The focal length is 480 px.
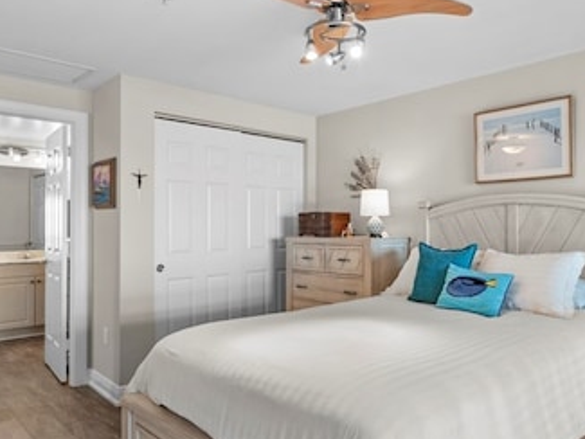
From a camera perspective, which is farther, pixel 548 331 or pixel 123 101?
pixel 123 101

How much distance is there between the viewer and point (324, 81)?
3828 millimetres

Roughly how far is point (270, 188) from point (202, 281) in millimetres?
1095

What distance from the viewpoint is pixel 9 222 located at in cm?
718

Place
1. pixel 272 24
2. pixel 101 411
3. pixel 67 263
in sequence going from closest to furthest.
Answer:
pixel 272 24, pixel 101 411, pixel 67 263

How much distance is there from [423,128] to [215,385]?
9.35ft

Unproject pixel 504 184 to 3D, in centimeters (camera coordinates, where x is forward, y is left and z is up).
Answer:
(328, -156, 26)

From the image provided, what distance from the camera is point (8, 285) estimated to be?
613 cm

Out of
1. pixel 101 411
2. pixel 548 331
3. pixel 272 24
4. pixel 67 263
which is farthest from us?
pixel 67 263

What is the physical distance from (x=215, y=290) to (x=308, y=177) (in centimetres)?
149

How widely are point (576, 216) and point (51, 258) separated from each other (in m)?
4.43

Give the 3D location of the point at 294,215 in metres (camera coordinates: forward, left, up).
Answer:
(4.90, -0.06, 0.04)

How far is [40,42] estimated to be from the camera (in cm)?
330

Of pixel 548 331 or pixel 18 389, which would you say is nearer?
pixel 548 331

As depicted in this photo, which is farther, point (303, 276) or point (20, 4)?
point (303, 276)

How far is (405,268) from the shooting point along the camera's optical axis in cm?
335

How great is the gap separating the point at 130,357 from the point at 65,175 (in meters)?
1.69

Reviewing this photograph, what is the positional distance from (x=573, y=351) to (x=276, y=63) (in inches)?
103

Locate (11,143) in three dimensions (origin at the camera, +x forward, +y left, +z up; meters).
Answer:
(6.78, 3.36, 0.94)

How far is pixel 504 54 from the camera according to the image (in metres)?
3.00

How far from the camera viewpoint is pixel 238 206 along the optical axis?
14.8 ft

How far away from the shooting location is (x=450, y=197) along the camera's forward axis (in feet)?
12.0

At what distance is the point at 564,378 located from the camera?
5.91ft
